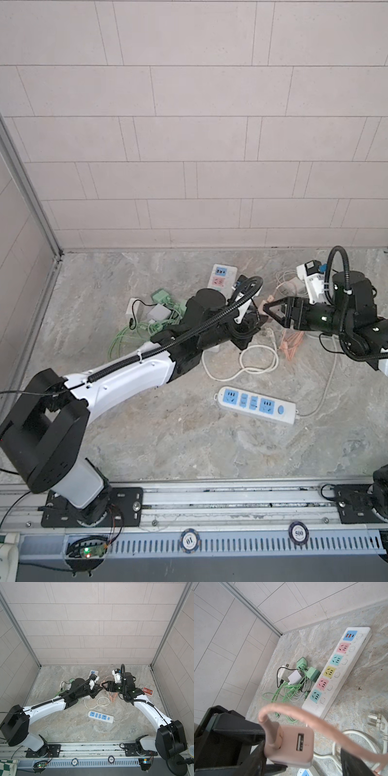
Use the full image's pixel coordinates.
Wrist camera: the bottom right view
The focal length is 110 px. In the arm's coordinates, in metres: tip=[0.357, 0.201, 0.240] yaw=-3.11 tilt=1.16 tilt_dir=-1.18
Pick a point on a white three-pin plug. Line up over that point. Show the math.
White three-pin plug: pixel (380, 723)
Spot straight below the gripper: (301, 748)
Offset right in the image ≈ 0.053 m
Offset up in the image ≈ 0.050 m
Image right, in the arm's axes = (cos(yaw), sin(yaw)) = (cos(-3.11), sin(-3.11)) = (-1.000, -0.032)
Image up, in the arm's axes = (-sin(yaw), cos(yaw)) = (0.032, -1.000)
Move = offset right · image right + offset up · image up = 0.053 · (-1.000, -0.032) + 0.050 · (0.032, -1.000) = (-0.051, -0.052) m
Target = tip + move = (0.357, 0.201) + (-0.051, -0.052) = (0.306, 0.149) m
Length of the move = √((-0.051)² + (-0.052)²) = 0.073 m
Lined up before moving (within 0.02 m)? 0.073 ≥ 0.02, so no
